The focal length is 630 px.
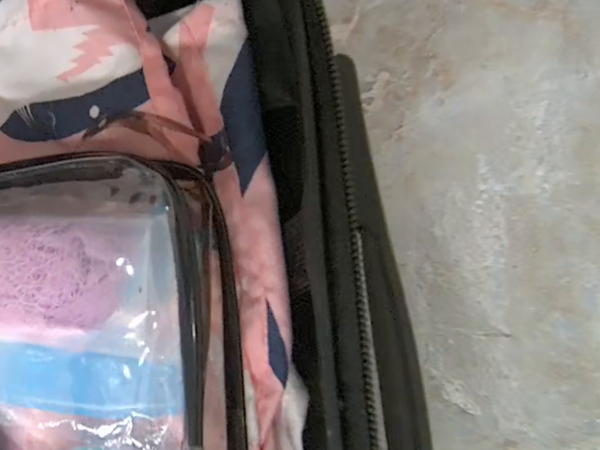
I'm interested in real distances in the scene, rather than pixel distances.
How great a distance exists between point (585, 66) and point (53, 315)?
0.22 m

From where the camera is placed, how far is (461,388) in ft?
0.91

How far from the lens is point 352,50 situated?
0.30m

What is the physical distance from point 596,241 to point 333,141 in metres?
0.14

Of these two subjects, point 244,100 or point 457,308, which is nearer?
point 244,100

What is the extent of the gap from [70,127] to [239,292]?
3.18 inches

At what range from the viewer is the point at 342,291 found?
184 mm

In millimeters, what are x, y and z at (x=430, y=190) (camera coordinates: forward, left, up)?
(288, -47, 12)

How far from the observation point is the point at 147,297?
0.593 ft

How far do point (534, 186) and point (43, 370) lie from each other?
7.76 inches

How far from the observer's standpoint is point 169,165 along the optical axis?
0.625ft

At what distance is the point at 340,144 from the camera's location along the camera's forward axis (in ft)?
0.61

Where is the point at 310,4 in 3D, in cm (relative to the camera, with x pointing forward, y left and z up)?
(19.1, -0.1, 5.8)

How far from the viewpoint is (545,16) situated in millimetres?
293

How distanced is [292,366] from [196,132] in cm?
7.6

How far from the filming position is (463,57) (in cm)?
29.4

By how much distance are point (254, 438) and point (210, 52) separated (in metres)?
0.11

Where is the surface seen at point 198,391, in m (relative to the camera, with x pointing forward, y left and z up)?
(0.180, 0.029, -0.045)

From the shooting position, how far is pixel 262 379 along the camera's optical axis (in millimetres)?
196
